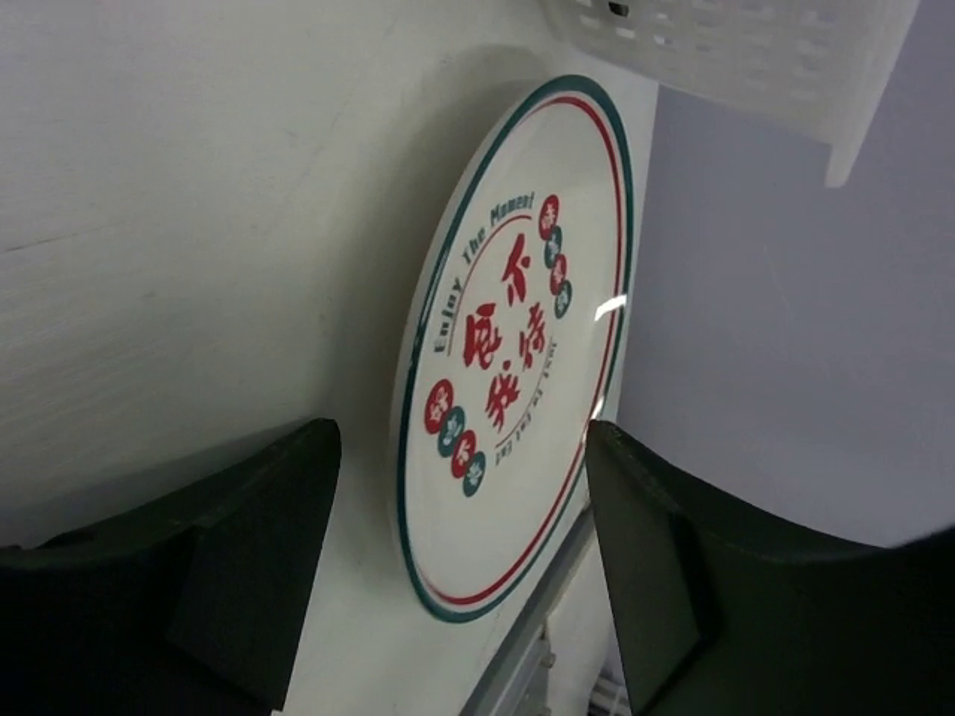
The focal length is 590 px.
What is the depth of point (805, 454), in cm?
44.4
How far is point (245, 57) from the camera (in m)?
0.089
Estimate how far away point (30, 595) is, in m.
0.048
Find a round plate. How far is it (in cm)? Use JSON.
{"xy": [512, 336], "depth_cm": 21.3}
